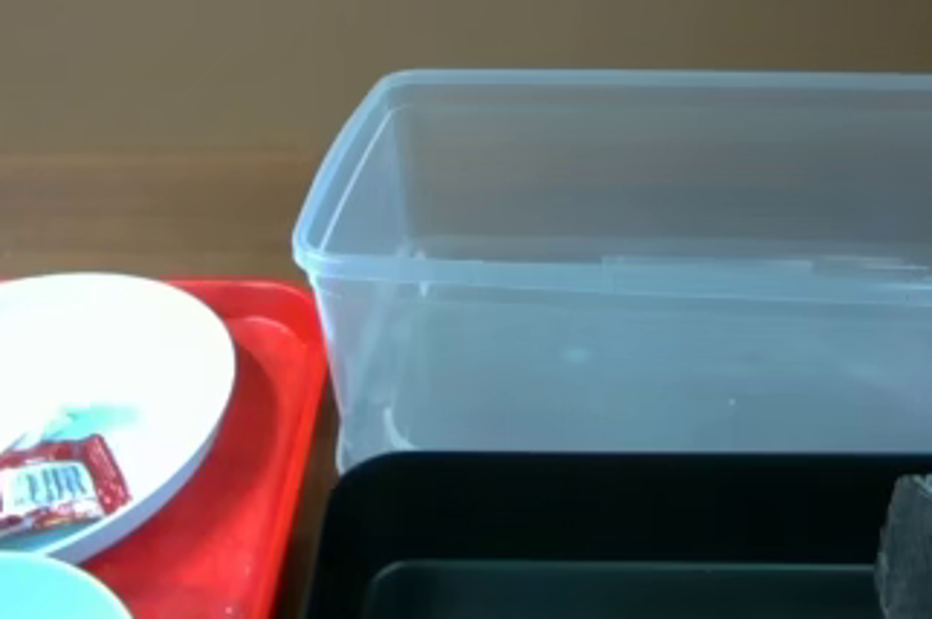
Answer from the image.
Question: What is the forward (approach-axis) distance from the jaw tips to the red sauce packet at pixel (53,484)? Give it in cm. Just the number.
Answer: 18.8

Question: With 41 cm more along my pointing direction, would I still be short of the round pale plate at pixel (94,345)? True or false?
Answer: False

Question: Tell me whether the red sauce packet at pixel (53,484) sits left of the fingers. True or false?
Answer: True

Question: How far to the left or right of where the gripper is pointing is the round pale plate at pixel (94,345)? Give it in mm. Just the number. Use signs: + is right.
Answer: -154

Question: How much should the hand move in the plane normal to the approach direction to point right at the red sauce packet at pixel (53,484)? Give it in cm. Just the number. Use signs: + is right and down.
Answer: (-13.6, 17.1)

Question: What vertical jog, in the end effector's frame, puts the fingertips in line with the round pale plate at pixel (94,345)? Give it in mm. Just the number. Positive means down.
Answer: 178

